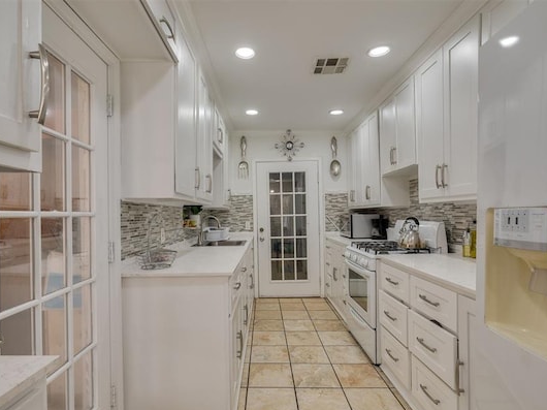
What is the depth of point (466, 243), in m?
2.109
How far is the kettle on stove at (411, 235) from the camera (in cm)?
261.5
